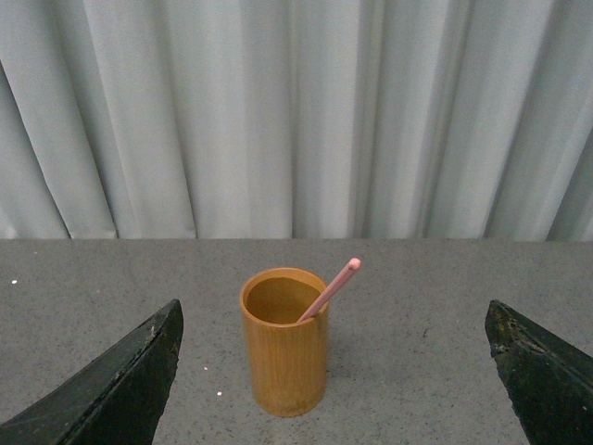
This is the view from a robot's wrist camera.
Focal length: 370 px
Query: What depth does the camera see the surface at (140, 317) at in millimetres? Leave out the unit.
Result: 493
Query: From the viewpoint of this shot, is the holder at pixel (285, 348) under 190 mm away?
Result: nope
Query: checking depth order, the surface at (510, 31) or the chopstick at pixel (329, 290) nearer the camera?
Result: chopstick at pixel (329, 290)
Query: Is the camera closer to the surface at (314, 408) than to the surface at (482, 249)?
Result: yep
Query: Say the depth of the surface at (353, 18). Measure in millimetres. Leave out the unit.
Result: 492
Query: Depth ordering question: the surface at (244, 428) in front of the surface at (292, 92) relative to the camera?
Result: yep
